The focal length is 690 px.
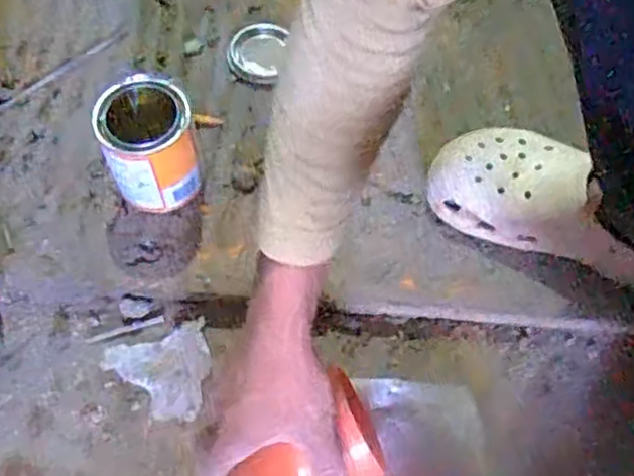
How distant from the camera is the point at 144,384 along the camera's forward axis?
0.586 metres

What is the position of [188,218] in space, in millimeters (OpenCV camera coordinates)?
(-120, -18, 646)

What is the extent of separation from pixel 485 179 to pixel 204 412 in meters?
0.323

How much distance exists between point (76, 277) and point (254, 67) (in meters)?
0.283

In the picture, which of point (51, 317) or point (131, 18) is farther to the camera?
point (131, 18)

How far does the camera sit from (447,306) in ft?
2.091

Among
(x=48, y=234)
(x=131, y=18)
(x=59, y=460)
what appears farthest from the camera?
(x=131, y=18)

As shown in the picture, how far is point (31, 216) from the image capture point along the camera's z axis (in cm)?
62.9

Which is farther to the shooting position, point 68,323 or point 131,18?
point 131,18

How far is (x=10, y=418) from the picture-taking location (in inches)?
21.88

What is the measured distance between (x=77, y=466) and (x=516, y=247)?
0.424m

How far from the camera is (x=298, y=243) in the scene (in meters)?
0.639

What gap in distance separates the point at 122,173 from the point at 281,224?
151 millimetres

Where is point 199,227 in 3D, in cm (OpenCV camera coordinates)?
(-11.0, -1.0, 64.5)

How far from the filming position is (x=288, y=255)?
636mm

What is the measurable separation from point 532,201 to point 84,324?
1.361 ft

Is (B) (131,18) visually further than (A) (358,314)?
Yes

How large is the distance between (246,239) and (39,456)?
253 mm

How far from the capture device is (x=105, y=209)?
25.70 inches

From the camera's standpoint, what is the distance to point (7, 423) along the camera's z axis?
1.821 ft

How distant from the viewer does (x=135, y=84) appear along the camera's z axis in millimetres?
590

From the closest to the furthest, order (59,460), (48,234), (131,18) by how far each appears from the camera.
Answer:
(59,460) < (48,234) < (131,18)

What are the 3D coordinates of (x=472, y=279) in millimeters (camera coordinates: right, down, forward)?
(142, 38, 639)
